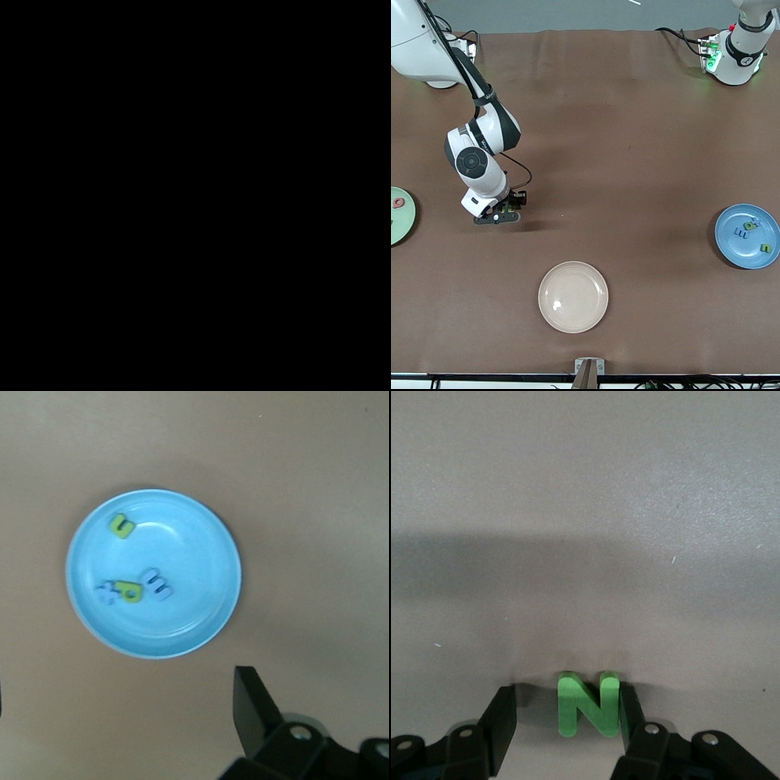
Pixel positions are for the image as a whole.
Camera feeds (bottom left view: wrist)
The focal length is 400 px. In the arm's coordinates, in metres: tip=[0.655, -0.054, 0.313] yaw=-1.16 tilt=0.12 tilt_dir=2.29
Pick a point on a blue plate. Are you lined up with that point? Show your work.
Blue plate: pixel (154, 573)
Spot straight below the gripper: (162, 558)
Offset right in the picture ≈ -0.011 m
Offset up in the picture ≈ -0.017 m
Picture right, in the arm's axes = (cos(yaw), sin(yaw)) = (cos(-1.16), sin(-1.16)) = (0.399, -0.917)
Picture up, in the arm's axes = (-sin(yaw), cos(yaw)) = (0.917, 0.399)
Move = offset right · picture right + offset up · picture up = -0.011 · (0.399, -0.917) + (-0.017) · (0.917, 0.399) = (-0.020, 0.003) m
New position = tip + move = (0.655, -0.054) + (-0.020, 0.003) = (0.635, -0.051) m
Length of the move = √((-0.020)² + 0.003²) = 0.02022 m
Lined up (within 0.02 m)? 0.02022 ≥ 0.02, so no
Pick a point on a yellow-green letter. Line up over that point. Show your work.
Yellow-green letter: pixel (122, 528)
Spot straight below the gripper: (162, 558)
Offset right in the picture ≈ -0.047 m
Offset up in the picture ≈ 0.037 m
Picture right, in the arm's axes = (cos(yaw), sin(yaw)) = (cos(-1.16), sin(-1.16)) = (0.399, -0.917)
Picture up, in the arm's axes = (-sin(yaw), cos(yaw)) = (0.917, 0.399)
Move = offset right · picture right + offset up · picture up = -0.047 · (0.399, -0.917) + 0.037 · (0.917, 0.399) = (0.015, 0.058) m
New position = tip + move = (0.655, -0.054) + (0.015, 0.058) = (0.670, 0.004) m
Length of the move = √(0.015² + 0.058²) = 0.060 m
Lined up before the move (within 0.02 m)? 0.060 ≥ 0.02, so no
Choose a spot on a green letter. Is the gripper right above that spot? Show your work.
Green letter: pixel (132, 593)
Spot straight below the gripper: (162, 558)
Offset right in the picture ≈ -0.037 m
Offset up in the picture ≈ -0.043 m
Picture right, in the arm's axes = (cos(yaw), sin(yaw)) = (cos(-1.16), sin(-1.16)) = (0.399, -0.917)
Picture up, in the arm's axes = (-sin(yaw), cos(yaw)) = (0.917, 0.399)
Move = offset right · picture right + offset up · picture up = -0.037 · (0.399, -0.917) + (-0.043) · (0.917, 0.399) = (-0.054, 0.017) m
New position = tip + move = (0.655, -0.054) + (-0.054, 0.017) = (0.601, -0.037) m
Length of the move = √((-0.054)² + 0.017²) = 0.057 m
Lined up (within 0.02 m)? 0.057 ≥ 0.02, so no
